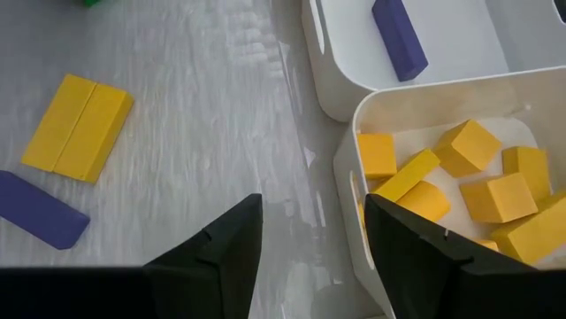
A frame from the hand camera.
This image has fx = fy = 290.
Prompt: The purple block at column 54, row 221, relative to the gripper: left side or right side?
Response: left

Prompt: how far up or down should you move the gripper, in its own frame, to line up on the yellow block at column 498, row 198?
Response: down by 4.1 cm

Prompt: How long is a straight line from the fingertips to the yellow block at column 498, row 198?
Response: 17.2 cm

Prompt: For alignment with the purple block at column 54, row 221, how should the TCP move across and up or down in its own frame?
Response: left by 17.5 cm, then down by 5.9 cm

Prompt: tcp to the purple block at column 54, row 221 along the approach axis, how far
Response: 8.0 cm

